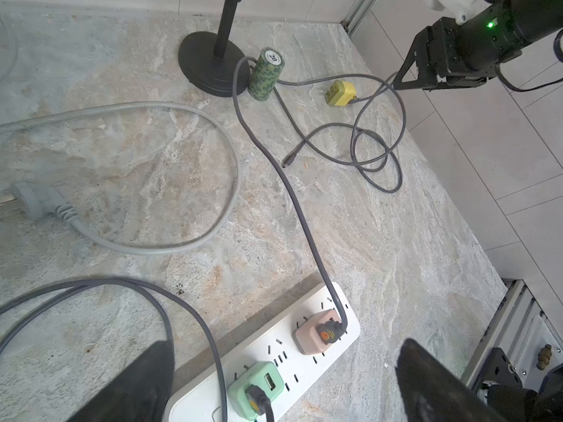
Question: How far is the loose plug at (32, 202) laterally from where the fingertips are? Round it. Spell it out.
Answer: left by twenty-three centimetres

Question: how far till the fingertips are even with the loose plug at (32, 202)
Round it. Spell it out.
Answer: fifteen centimetres

Question: whats the distance to the strip at (288, 335) from the gripper fingers
Round it. Spell it out.
Answer: twenty-one centimetres

Question: How far does the hand need to go straight ahead to be even with the free plug at (288, 163)? Round it. Spell it out.
Answer: thirty-two centimetres

